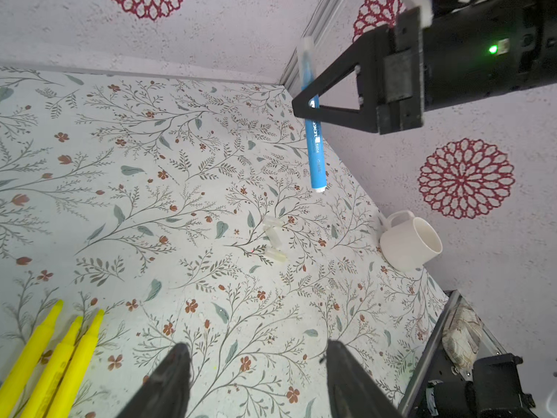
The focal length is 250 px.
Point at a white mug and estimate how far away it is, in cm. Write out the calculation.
Pixel: (411, 245)
Edge pixels: (389, 215), (424, 264)
Size in pixels = √((424 − 389)² + (264 − 215)²) = 60 px
Actual size ≈ 12.8 cm
Depth = focal length × actual size ÷ size in pixels = 250 × 12.8 ÷ 60 = 53.3 cm
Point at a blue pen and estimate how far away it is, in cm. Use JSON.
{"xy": [315, 150], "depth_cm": 22.7}
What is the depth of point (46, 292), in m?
0.252
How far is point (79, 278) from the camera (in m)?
0.270
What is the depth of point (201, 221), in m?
0.375
